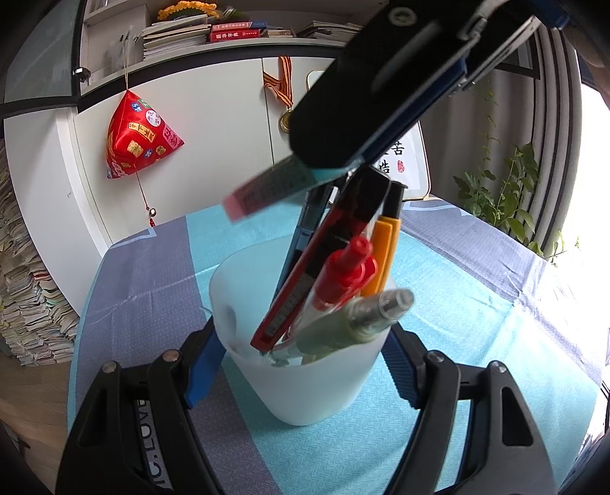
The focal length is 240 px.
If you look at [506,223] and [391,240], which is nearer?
[391,240]

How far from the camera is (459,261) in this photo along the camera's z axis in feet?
0.738

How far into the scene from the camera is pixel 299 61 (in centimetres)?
48.2

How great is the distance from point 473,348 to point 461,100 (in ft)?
2.592

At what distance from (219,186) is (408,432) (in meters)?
0.621

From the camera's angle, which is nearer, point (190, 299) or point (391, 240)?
point (391, 240)

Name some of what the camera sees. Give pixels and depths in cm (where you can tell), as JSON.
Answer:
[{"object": "plant", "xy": [503, 194], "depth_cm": 41.6}, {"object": "red utility knife", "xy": [320, 262]}, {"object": "red hanging ornament", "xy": [137, 140], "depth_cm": 32.0}, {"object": "white translucent cup", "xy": [301, 384], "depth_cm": 7.1}, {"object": "eraser", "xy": [266, 187]}]

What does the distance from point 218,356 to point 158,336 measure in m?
0.128

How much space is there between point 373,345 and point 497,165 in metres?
0.759

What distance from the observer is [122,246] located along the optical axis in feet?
1.019

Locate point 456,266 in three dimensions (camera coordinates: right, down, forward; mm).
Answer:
(167, 20, 221)

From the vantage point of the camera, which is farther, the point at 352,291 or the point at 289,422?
the point at 289,422

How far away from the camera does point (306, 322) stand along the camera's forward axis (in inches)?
2.97

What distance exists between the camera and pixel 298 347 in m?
0.081

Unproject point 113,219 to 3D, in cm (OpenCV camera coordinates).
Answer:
(-51.9, -7.8, 46.7)

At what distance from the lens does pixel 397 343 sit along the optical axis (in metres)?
0.085

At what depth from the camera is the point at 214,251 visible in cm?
27.7

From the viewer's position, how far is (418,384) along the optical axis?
6.3 centimetres
